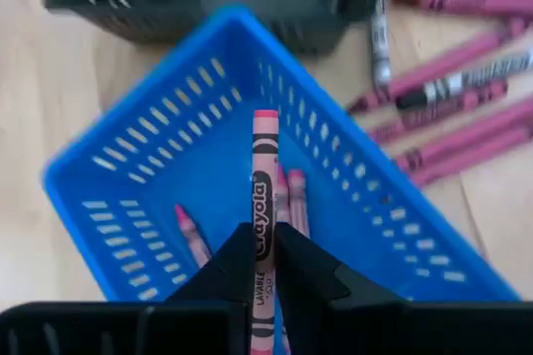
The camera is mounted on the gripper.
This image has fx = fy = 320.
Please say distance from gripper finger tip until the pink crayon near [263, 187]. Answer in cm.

1.8 cm

